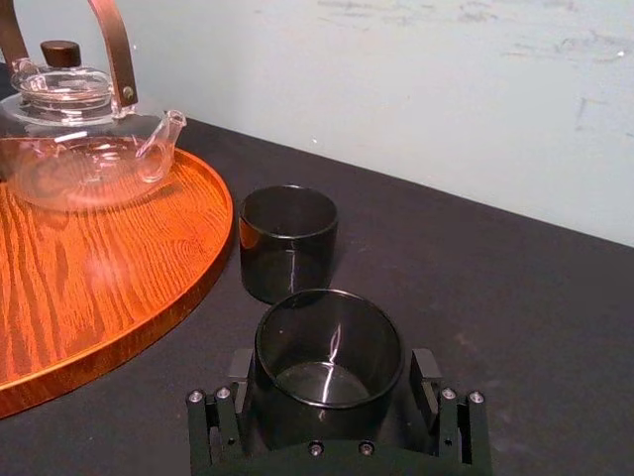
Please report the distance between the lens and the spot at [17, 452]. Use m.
0.177 metres from the camera.
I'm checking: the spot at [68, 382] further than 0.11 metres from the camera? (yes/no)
yes
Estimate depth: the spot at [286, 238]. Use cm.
23.1 centimetres.
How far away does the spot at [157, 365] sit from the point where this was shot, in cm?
It's 22.0 centimetres away.
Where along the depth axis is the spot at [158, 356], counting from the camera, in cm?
Somewhere near 22.5 centimetres.
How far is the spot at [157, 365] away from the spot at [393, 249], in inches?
roughly 7.8 inches
